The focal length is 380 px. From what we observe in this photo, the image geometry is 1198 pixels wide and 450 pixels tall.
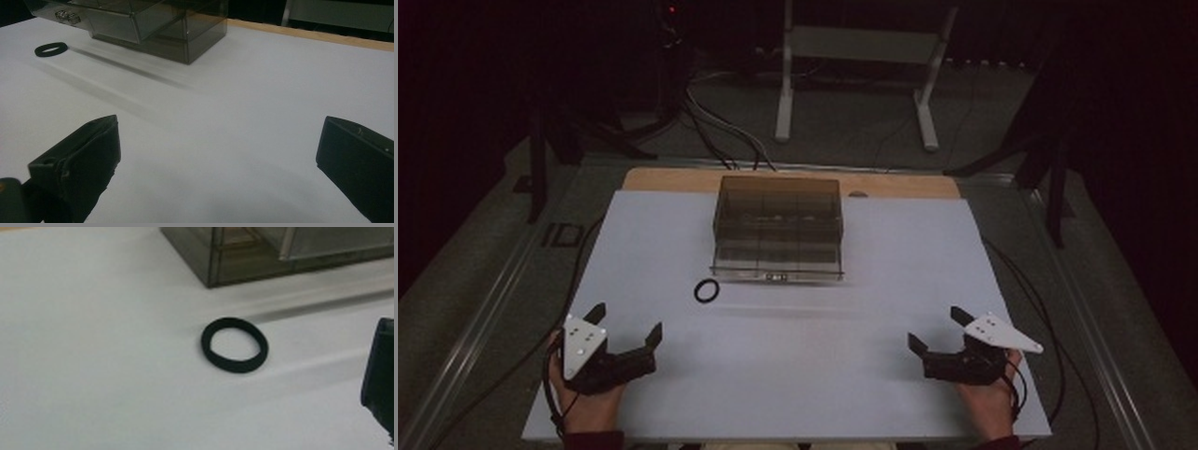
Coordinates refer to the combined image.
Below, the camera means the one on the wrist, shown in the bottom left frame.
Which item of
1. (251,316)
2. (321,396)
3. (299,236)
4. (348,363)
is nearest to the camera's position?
(299,236)

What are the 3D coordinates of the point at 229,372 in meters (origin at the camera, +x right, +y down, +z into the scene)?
(0.020, 0.021, 0.246)

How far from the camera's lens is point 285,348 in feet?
0.879

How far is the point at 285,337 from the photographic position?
0.277 meters

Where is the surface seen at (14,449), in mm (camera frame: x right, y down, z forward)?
(-96, 58, 190)

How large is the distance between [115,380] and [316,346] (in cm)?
13.9

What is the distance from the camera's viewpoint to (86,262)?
1.123ft

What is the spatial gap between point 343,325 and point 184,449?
0.160 metres

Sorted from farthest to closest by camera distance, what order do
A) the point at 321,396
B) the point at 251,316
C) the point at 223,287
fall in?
1. the point at 223,287
2. the point at 251,316
3. the point at 321,396

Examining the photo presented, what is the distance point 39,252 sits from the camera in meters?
0.353

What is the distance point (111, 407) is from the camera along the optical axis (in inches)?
8.53

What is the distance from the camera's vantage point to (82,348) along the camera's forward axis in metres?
0.253

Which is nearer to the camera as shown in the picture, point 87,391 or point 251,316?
point 87,391

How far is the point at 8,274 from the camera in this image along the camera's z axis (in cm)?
31.8

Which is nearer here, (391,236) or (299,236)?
(299,236)

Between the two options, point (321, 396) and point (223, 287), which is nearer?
point (321, 396)

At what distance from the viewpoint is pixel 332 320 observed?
11.72 inches

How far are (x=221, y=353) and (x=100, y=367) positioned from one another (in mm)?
82

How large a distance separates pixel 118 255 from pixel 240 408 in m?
0.204

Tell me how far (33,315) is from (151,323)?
9.2 cm

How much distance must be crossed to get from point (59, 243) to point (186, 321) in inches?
7.05

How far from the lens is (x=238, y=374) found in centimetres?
24.6

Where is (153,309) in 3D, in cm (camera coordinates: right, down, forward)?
(-3.4, -2.2, 29.2)
